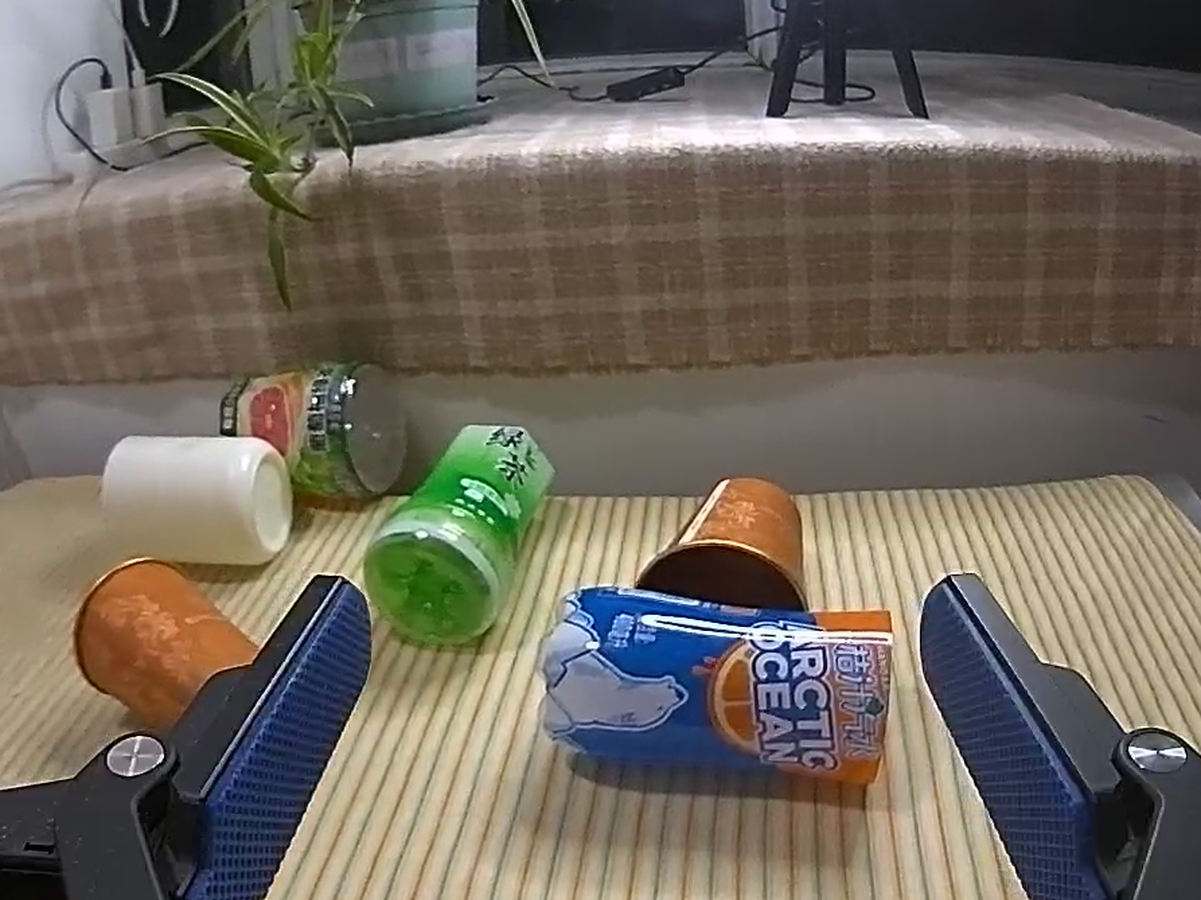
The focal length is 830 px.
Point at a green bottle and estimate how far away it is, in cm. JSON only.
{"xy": [441, 557], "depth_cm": 33.9}
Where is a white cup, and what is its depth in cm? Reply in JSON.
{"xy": [217, 502], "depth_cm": 38.9}
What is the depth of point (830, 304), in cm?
46.9
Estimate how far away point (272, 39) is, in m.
1.084
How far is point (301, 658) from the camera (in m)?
0.089
